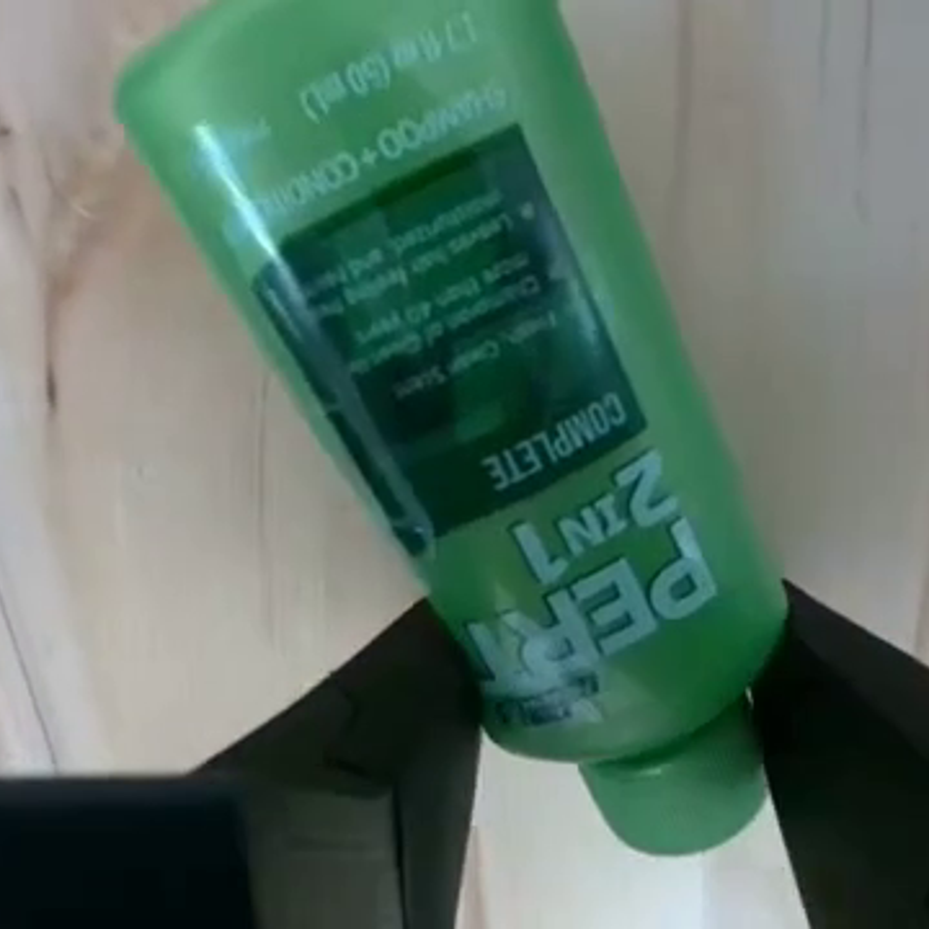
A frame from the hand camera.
(1) How far from the tips of my gripper is the green bottle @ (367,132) in centimeters?
Solution: approximately 6.8 cm
